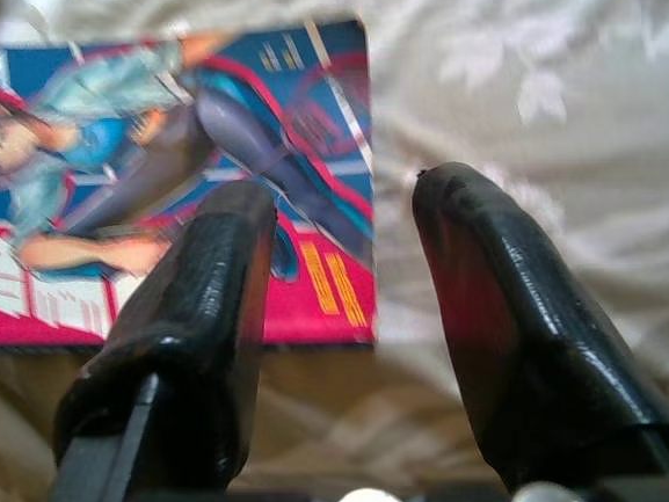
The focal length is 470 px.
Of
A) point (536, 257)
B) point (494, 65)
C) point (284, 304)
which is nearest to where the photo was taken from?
point (536, 257)

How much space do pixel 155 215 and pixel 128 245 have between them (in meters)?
0.016

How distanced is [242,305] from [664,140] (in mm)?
216

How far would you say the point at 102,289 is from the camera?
179 mm

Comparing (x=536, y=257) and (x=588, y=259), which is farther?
(x=588, y=259)

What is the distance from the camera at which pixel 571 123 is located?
8.04 inches

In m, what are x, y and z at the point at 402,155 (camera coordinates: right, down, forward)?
(0.030, -0.043, 0.205)

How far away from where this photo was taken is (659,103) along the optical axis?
205 millimetres

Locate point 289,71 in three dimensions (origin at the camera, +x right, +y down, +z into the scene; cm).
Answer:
(-2.2, -8.4, 21.3)

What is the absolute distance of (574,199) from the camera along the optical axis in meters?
0.191

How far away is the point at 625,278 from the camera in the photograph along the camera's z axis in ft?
0.586

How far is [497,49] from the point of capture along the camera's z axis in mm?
225

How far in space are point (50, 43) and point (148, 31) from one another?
0.163 feet

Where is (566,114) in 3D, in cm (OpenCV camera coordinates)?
(10.7, -6.3, 20.7)

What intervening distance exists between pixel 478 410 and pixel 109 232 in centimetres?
16.6

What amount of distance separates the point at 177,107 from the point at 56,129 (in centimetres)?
5.6

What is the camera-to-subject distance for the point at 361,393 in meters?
0.181

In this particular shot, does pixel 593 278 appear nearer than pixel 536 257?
No

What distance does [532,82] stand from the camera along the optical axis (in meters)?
0.215

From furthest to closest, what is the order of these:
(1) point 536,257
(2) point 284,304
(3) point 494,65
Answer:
(3) point 494,65 → (2) point 284,304 → (1) point 536,257

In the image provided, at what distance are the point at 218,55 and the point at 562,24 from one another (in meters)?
0.174

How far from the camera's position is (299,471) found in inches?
7.46

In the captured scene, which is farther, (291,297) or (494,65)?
(494,65)
